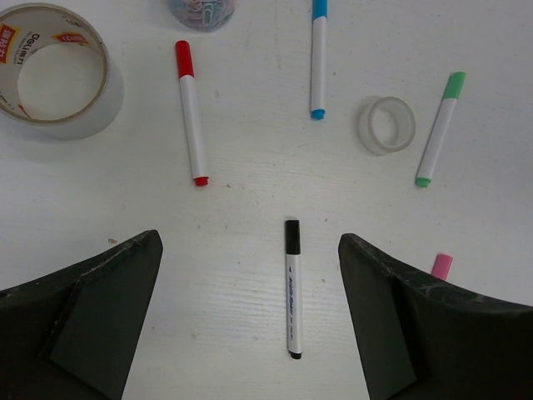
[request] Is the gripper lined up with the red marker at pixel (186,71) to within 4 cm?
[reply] No
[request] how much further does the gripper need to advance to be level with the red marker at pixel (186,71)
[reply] 18 cm
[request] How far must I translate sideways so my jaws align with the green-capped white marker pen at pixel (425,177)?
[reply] 16 cm to the right
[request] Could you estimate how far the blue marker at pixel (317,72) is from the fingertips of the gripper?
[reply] 21 cm
